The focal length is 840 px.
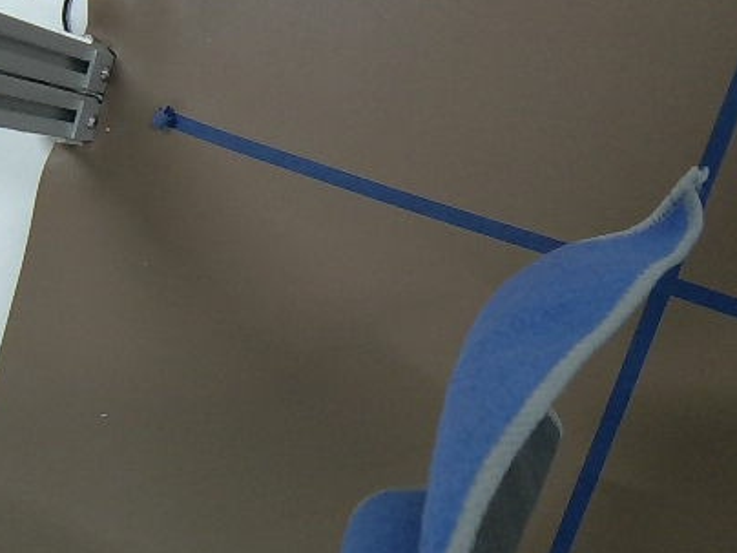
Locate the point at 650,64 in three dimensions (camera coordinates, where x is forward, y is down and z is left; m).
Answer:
(0.472, -0.117, -0.155)

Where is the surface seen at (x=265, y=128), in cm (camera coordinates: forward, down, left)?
(53.2, -9.4, 6.6)

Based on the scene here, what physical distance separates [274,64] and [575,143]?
19.1 centimetres

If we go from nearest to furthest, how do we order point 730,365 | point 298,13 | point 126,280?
point 730,365 < point 298,13 < point 126,280

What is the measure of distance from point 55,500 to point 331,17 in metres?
0.382

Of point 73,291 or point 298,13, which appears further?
point 73,291

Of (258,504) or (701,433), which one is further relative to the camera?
(258,504)

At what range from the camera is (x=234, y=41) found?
0.534 m

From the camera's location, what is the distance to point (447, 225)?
506mm

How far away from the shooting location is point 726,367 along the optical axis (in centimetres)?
47.0

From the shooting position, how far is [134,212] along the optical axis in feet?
1.835

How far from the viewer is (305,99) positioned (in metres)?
0.524

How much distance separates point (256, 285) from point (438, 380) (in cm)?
13.1

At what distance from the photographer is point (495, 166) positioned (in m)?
0.497

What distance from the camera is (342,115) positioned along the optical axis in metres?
0.519

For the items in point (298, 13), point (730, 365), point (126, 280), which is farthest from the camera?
point (126, 280)

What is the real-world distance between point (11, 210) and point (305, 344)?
0.331m

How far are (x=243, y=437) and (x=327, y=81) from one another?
234 mm

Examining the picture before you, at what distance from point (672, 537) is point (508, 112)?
258 mm

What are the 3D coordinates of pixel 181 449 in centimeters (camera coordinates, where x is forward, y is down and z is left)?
(56.1, 11.6, 12.5)

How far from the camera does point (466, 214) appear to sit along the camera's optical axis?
19.79 inches

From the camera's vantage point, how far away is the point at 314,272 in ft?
1.736

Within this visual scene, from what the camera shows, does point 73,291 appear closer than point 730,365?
No
